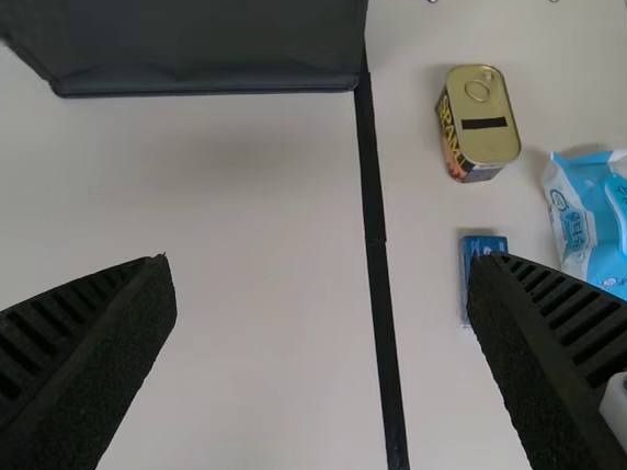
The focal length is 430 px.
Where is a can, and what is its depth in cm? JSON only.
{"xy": [480, 142], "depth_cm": 37.5}
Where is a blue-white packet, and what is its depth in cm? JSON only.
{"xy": [605, 211], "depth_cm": 35.1}
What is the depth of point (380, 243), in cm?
39.4
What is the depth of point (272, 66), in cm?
39.9
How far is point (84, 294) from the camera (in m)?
0.093
